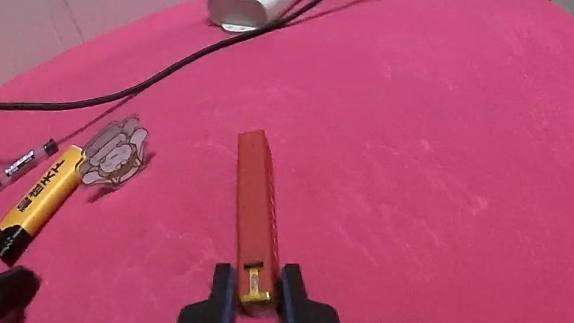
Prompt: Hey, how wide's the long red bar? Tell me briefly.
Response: Best guess: 1.5 centimeters.

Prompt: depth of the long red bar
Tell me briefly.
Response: About 14.0 centimeters from the camera.

